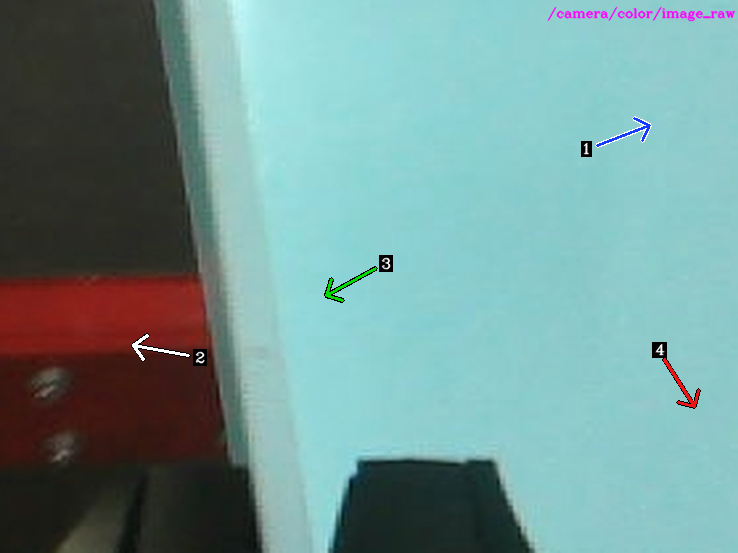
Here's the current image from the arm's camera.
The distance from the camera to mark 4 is 20.8 centimeters.
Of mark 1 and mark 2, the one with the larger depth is mark 2.
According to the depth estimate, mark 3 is 18.9 centimeters from the camera.
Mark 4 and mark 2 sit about 34.3 centimeters from each other.
